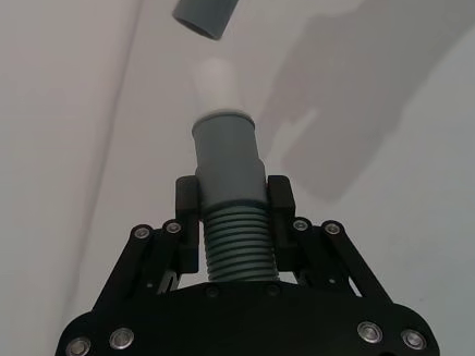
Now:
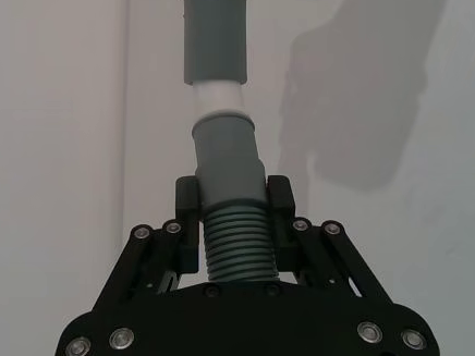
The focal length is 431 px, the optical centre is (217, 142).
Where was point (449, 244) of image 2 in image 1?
[433, 307]
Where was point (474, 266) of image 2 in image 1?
[454, 334]
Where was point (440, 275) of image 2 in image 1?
hidden
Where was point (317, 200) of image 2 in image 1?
hidden
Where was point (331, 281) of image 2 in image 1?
on the gripper
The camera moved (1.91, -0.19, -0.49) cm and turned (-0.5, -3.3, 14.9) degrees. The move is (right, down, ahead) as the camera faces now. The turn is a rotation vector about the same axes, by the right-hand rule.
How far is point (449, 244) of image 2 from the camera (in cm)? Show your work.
Same point in image 1: (433, 307)
Lens distortion: small
Corrected for the turn = (433, 307) rotated by (0.5, 3.3, -14.9) degrees = (500, 242)
Parallax in x = 500 − 449 = 51 px
Pixels from centre = 500 − 217 = 283 px
Depth = (focal length × move right − pixels from centre × move ahead) / parallax = (431 × 1.91 − 283 × (-0.49)) / 51 = (823.21 − (-138.67)) / 51 = 961.88 / 51 = 18.9 cm
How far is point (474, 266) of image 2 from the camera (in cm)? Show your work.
Same point in image 1: (454, 334)
Lens distortion: small
Corrected for the turn = (454, 334) rotated by (0.5, 3.3, -14.9) degrees = (529, 264)
Parallax in x = 529 − 474 = 55 px
Pixels from centre = 529 − 217 = 312 px
Depth = (focal length × move right − pixels from centre × move ahead) / parallax = (431 × 1.91 − 312 × (-0.49)) / 55 = (823.21 − (-152.88)) / 55 = 976.09 / 55 = 17.7 cm
